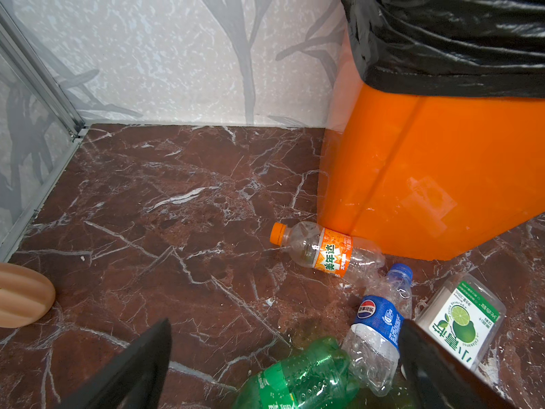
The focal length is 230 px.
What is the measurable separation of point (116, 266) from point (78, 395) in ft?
1.09

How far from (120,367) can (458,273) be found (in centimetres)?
44.5

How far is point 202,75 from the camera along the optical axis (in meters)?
0.47

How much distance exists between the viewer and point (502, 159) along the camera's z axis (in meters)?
0.18

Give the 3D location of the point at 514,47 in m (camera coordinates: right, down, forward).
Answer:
(0.135, -0.082, 0.120)

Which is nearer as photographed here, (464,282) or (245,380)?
(245,380)

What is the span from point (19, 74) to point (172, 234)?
0.40m

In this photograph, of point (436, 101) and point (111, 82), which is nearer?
point (436, 101)

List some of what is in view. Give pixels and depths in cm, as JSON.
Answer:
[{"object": "green bottle", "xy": [297, 379], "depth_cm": 23.0}]

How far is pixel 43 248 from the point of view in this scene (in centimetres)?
35.8

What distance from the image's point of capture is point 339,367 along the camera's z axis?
233 millimetres

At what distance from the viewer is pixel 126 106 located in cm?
52.1

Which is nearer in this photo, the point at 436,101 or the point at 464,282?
the point at 436,101

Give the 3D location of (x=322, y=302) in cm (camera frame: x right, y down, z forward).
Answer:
(7.1, 13.0, 32.3)

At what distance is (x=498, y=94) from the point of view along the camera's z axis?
14.0cm

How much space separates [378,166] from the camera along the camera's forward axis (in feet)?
0.72

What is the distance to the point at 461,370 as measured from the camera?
63mm

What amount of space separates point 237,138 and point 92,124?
1.011 ft
